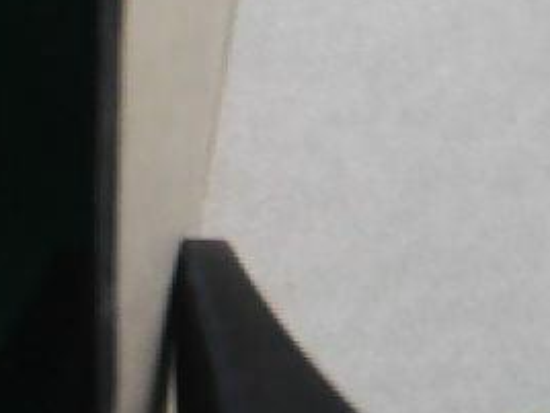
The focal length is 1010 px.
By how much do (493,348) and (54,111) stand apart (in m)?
0.124

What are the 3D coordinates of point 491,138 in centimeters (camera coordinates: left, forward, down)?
(-4.2, 20.7, -1.4)

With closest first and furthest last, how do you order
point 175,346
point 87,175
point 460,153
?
1. point 175,346
2. point 87,175
3. point 460,153

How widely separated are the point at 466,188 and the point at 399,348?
1.40 inches

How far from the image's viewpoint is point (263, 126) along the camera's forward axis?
176 mm

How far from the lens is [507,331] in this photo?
23.5 cm

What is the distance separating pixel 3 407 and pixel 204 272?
0.030m

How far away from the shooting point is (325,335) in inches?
8.08

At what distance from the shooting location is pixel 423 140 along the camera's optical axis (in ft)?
0.649

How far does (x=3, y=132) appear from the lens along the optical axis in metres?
0.146

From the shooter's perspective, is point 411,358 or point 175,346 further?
point 411,358

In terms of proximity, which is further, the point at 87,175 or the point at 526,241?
the point at 526,241

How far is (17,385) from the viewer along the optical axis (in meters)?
0.087

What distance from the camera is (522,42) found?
20.1 cm

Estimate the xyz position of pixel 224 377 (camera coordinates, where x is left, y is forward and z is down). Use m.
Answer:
(0.004, 0.090, 0.014)

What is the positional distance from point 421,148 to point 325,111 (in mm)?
26

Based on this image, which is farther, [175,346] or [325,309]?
[325,309]

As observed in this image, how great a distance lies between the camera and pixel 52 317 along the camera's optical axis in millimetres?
98

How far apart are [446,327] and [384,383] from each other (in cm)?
1.7

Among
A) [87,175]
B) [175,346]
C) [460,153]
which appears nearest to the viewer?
[175,346]

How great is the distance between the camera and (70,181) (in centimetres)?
15.6

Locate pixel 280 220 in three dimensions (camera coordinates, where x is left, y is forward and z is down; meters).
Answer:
(-0.001, 0.187, 0.003)
